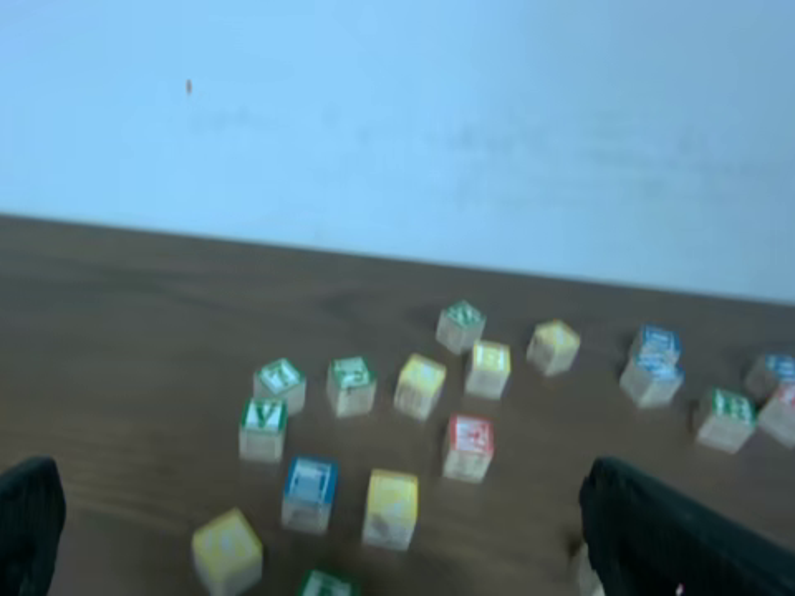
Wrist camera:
Since the yellow-faced cube seen at [423, 374] won't move, the green-lettered cube seen at [279, 381] must go to the right in the image to meet it.
In image terms, the vertical direction the yellow block seen at [393, 487] must move to reach the yellow-faced cube seen at [423, 374] is up.
For the yellow block seen at [393, 487] versus the green-lettered cube seen at [279, 381] in the camera frame, the vertical direction is down.
